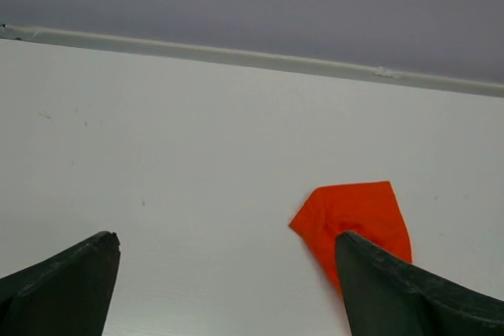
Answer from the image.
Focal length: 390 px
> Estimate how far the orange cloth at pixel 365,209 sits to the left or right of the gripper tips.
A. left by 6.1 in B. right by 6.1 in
B
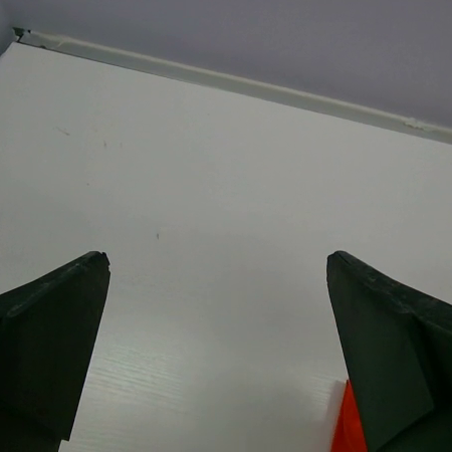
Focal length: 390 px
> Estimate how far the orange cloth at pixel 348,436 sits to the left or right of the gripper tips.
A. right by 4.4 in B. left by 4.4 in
A
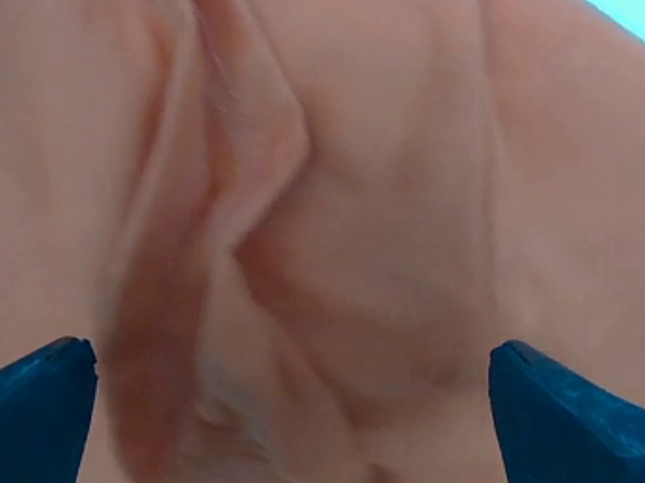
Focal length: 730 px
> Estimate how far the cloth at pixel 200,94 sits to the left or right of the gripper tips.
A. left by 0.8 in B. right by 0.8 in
A
